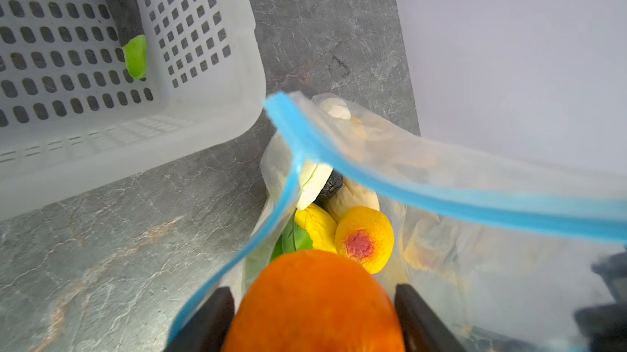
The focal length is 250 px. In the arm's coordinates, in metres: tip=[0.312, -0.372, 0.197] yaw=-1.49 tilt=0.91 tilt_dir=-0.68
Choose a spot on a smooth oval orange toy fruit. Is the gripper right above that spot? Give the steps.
Smooth oval orange toy fruit: at (315, 326)
Spot straight below the gripper: (306, 305)
Offset right in the picture ≈ -0.019 m (as if seen from straight overhead; perspective puts the point's pixel right of the landing spot)
Offset up in the picture ≈ 0.007 m (as if seen from straight overhead; perspective puts the point's pixel below the landing spot)
Picture right, in the arm's axes = (cos(yaw), sin(yaw)) = (cos(-1.49), sin(-1.49)) = (0.081, -0.997)
Picture up, in the arm's axes = (-sin(yaw), cos(yaw)) = (0.997, 0.081)
Move = offset right * picture right + offset up * picture up = -0.019 * (0.081, -0.997) + 0.007 * (0.997, 0.081) = (0.005, 0.020) m
Target = tip + move = (0.312, -0.372) + (0.005, 0.020) = (0.317, -0.352) m
Length of the move = sqrt(0.005^2 + 0.020^2) = 0.021 m
Lined up (within 0.02 m)? 0.021 >= 0.02, so no
